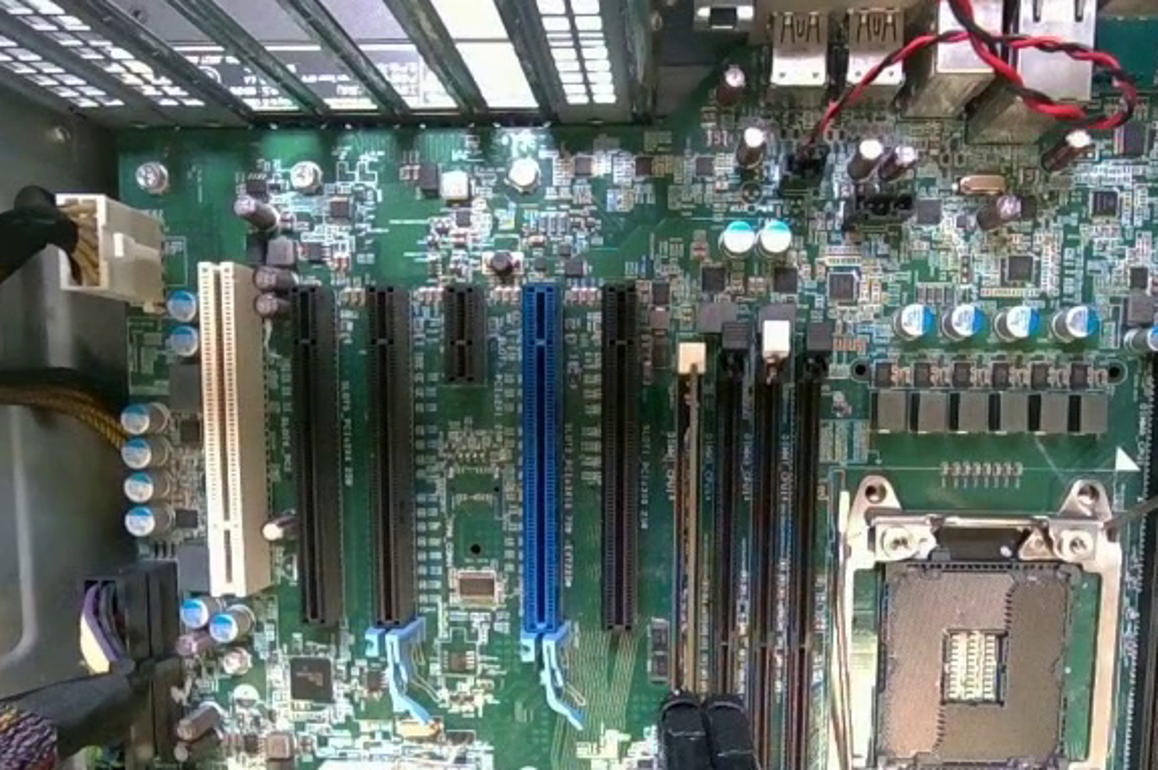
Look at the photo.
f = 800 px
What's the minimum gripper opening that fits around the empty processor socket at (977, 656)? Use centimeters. It measures about 4.9 centimeters.
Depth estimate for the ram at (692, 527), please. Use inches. Around 8.3 inches.
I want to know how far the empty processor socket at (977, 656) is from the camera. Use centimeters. 21.3 centimeters.
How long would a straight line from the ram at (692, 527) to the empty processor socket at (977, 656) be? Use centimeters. The distance is about 8.5 centimeters.
